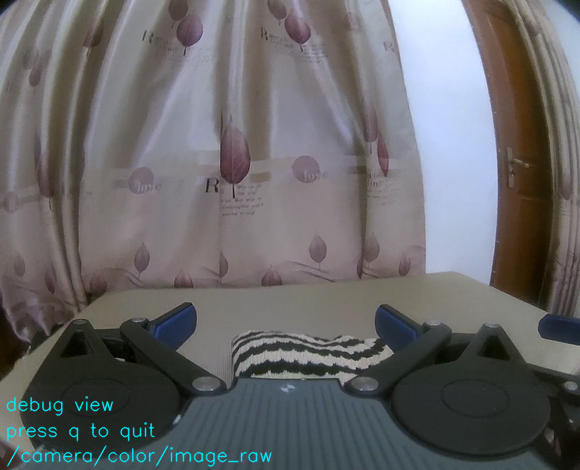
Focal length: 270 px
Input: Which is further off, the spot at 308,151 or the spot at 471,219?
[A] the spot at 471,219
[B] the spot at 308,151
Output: [A]
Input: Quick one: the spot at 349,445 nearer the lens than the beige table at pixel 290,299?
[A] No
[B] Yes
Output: [B]
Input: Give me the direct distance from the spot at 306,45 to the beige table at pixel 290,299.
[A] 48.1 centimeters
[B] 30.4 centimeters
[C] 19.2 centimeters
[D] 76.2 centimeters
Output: [D]
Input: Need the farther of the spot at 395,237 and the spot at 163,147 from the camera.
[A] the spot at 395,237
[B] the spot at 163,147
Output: [A]
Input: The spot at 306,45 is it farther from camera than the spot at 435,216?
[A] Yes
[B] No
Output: [B]
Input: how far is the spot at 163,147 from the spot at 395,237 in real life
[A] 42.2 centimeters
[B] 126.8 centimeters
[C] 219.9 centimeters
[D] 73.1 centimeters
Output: [D]
